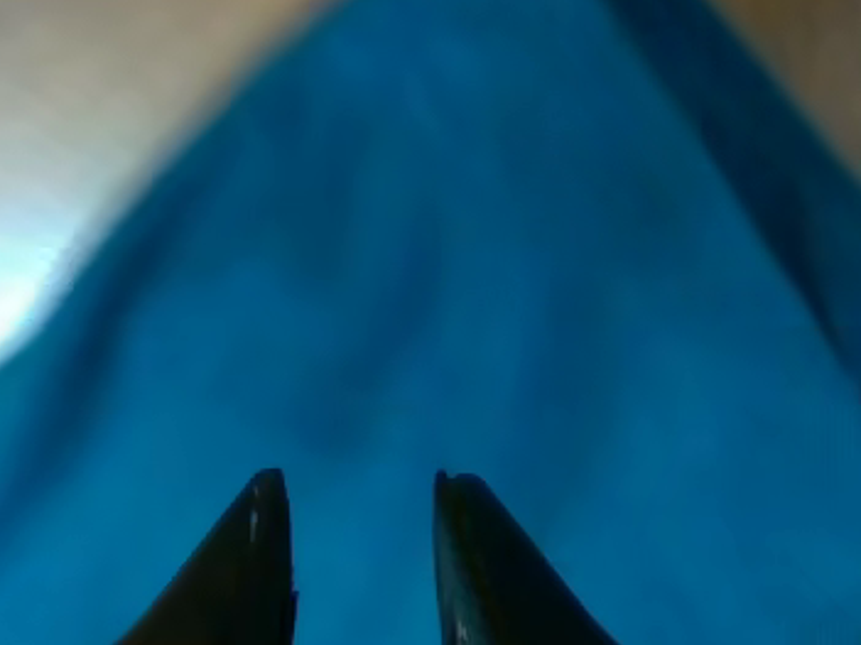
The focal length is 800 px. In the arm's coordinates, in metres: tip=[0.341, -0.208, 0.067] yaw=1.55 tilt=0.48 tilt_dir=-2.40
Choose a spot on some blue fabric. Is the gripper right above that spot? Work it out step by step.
Blue fabric: pixel (511, 256)
Spot straight below the gripper: (503, 356)
Offset right in the image: about 0.001 m
Offset up in the image: about 0.021 m
Image right, in the arm's axes = (cos(yaw), sin(yaw)) = (cos(1.55), sin(1.55)) = (0.021, 1.000)
Image up, in the arm's axes = (-sin(yaw), cos(yaw)) = (-1.000, 0.021)
Move = offset right * image right + offset up * image up = 0.001 * (0.021, 1.000) + 0.021 * (-1.000, 0.021) = (-0.021, 0.001) m
New position = tip + move = (0.341, -0.208) + (-0.021, 0.001) = (0.320, -0.207) m
Length of the move = sqrt((-0.021)^2 + 0.001^2) = 0.021 m
Lined up (within 0.02 m)? 0.021 >= 0.02, so no
